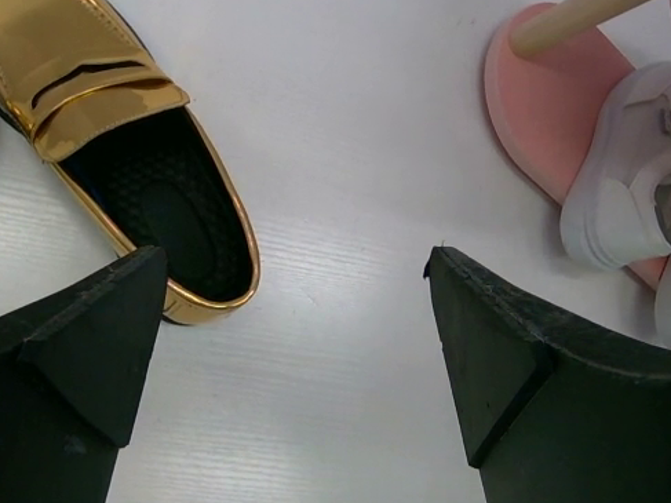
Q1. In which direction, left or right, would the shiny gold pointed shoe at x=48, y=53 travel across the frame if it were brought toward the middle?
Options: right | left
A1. right

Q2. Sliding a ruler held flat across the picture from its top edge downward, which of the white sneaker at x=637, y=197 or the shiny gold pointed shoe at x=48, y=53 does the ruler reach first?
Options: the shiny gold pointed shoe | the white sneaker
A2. the shiny gold pointed shoe

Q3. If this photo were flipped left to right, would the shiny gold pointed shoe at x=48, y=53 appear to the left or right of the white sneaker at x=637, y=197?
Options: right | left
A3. right

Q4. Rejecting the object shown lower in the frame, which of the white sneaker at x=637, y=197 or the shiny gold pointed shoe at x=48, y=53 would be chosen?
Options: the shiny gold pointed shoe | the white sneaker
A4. the shiny gold pointed shoe

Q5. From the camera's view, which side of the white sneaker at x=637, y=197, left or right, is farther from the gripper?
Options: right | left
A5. right

